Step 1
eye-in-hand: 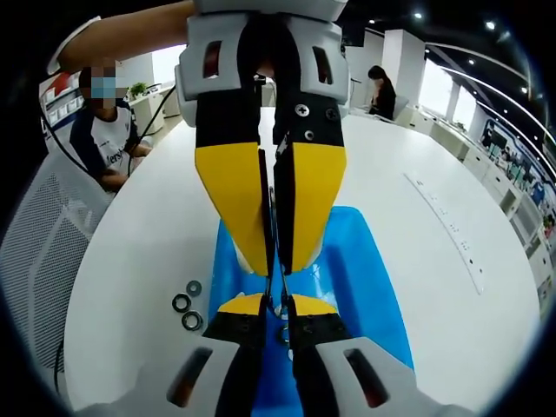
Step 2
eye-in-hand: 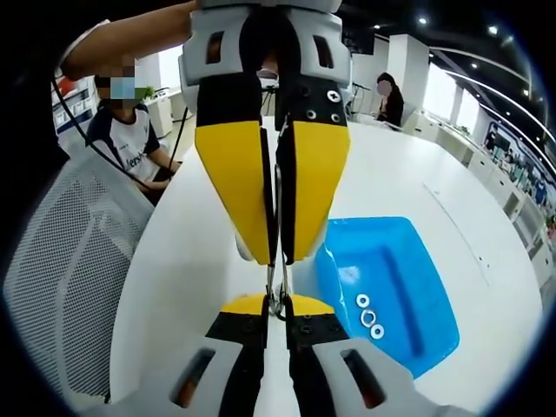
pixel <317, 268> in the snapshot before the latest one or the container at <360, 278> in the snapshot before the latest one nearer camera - the container at <360, 278> in the snapshot before the latest one
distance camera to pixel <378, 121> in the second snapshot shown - 66.8 inches
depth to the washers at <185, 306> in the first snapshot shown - 5.3 inches
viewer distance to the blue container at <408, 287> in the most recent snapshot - 6.4 inches
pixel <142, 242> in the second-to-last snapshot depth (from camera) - 6.9 inches
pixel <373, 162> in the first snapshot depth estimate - 13.6 inches
